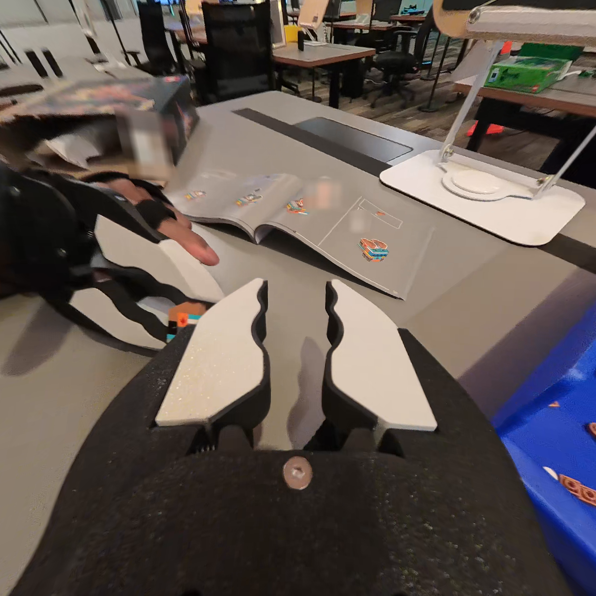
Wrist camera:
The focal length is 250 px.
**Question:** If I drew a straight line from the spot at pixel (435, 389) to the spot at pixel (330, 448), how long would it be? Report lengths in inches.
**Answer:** Somewhere around 4.5 inches.

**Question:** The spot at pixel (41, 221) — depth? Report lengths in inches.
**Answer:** I'd estimate 6.2 inches.

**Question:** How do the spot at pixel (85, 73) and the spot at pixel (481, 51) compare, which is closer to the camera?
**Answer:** Should be the spot at pixel (85, 73).

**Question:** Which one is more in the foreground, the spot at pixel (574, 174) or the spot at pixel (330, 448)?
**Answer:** The spot at pixel (330, 448) is closest.

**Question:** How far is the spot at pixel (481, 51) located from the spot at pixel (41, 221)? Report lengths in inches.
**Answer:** Around 175.3 inches, point to point.

